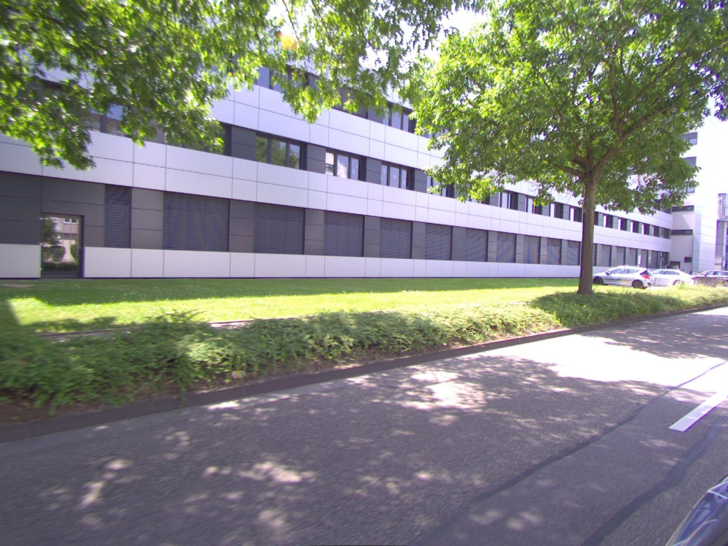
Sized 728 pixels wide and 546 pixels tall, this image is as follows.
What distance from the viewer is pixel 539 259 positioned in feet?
125

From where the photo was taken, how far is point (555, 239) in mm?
39882

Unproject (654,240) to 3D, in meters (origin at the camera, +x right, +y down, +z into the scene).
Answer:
(36.34, -3.91, 56.73)

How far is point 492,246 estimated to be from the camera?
33.1 metres

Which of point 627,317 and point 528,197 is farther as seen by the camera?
point 528,197

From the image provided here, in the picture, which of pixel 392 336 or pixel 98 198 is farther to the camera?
pixel 98 198

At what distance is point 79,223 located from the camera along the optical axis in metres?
16.1

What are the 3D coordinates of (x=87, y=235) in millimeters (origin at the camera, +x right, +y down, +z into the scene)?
(-9885, -1275, 16012)

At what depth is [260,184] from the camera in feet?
66.6

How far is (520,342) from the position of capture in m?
9.02

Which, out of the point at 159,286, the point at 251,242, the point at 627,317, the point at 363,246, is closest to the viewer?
the point at 627,317

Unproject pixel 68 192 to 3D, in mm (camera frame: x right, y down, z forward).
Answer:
(-10284, -2711, 15588)

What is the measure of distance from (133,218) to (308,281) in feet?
23.6

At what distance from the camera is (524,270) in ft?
118

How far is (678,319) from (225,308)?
13479mm

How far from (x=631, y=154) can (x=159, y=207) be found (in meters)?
16.5

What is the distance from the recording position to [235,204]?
19.7 meters

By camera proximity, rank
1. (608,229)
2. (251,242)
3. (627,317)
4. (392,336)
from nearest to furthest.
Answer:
(392,336), (627,317), (251,242), (608,229)

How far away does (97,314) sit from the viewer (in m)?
9.18

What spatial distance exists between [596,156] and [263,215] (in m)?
13.7

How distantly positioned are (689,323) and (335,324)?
11.5 m

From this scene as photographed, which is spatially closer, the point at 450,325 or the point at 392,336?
the point at 392,336

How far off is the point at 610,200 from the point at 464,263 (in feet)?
42.4
